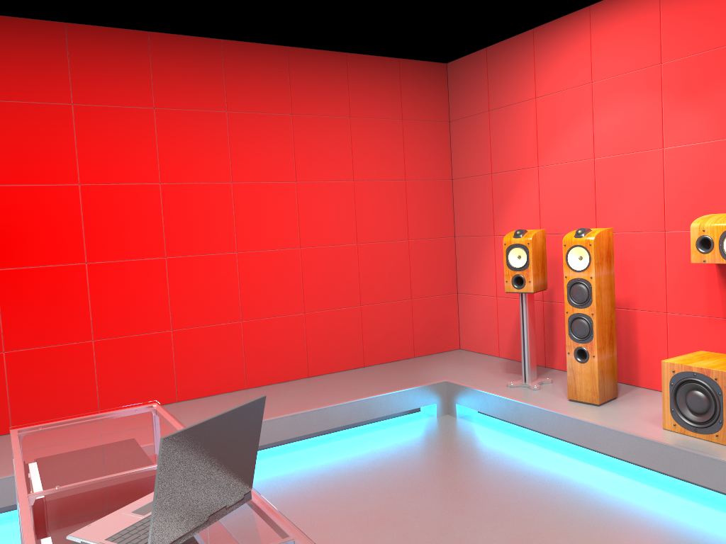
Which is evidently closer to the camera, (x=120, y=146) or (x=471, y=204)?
(x=120, y=146)

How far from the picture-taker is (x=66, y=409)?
3974mm

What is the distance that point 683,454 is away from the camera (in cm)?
297

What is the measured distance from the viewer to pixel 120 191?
4.09 metres

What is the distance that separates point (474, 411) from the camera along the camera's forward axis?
178 inches

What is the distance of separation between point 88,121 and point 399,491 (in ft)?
9.63

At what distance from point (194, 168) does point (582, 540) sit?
128 inches

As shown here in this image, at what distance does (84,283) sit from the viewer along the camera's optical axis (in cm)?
400

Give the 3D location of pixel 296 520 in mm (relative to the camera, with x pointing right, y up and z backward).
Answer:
(-320, -1189, -2999)

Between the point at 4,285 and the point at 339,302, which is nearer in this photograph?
the point at 4,285

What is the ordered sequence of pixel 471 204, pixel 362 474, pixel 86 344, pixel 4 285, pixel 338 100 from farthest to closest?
1. pixel 471 204
2. pixel 338 100
3. pixel 86 344
4. pixel 4 285
5. pixel 362 474

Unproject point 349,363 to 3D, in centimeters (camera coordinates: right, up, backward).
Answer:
(-11, -73, -502)

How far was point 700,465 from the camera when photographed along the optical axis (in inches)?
114

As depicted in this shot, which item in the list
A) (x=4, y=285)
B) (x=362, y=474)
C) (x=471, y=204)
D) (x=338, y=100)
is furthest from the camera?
(x=471, y=204)

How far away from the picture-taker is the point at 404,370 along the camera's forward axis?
4.89m

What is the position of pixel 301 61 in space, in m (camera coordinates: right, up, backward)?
(-0.46, 1.58, -4.72)

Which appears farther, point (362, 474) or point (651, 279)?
point (651, 279)

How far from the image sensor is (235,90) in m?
4.47

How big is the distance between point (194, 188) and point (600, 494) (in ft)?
10.3

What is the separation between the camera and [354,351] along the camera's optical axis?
5.04 meters

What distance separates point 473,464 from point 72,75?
339cm

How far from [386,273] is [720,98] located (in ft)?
8.68

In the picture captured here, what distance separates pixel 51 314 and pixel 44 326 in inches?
3.4
